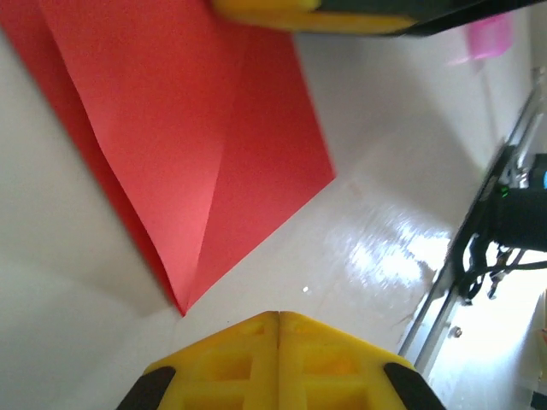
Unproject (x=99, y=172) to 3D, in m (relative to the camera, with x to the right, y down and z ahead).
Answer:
(-0.049, -0.009, 0.094)

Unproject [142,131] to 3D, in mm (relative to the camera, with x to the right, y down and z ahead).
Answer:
(-40, -22, 101)

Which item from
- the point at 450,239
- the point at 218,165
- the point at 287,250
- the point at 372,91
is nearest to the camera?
the point at 218,165

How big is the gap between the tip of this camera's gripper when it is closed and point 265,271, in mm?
47

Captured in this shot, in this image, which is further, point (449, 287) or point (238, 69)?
point (449, 287)

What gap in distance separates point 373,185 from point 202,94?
11.7cm

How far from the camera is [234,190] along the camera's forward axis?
12.6 centimetres

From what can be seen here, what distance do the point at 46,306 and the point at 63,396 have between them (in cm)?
2.6

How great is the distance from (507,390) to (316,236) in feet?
1.618

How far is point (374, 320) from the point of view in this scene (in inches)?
8.04

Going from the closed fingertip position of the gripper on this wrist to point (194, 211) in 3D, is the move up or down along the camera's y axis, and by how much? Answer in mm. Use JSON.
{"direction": "up", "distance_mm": 33}

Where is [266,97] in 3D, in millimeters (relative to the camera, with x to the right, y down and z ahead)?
(-3, -42, 134)

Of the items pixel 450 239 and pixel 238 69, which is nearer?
pixel 238 69

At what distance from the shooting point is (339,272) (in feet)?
0.576

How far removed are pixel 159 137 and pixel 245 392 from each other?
77 mm

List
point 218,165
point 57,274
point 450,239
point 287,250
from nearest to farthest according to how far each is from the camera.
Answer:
point 57,274 → point 218,165 → point 287,250 → point 450,239

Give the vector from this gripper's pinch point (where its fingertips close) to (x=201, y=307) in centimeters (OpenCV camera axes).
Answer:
(-2.7, 0.2, 2.6)

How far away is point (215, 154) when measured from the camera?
11.9 centimetres

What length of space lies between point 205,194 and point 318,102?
73mm

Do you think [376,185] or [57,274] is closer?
[57,274]

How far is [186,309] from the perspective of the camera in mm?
115

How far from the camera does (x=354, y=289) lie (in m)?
0.186

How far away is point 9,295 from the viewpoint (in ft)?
0.267

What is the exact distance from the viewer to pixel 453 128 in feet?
0.898

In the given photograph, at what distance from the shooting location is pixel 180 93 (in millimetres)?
108

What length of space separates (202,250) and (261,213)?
1.17 inches

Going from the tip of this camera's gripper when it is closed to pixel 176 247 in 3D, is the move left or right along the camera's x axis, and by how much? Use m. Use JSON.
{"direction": "left", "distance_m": 0.034}
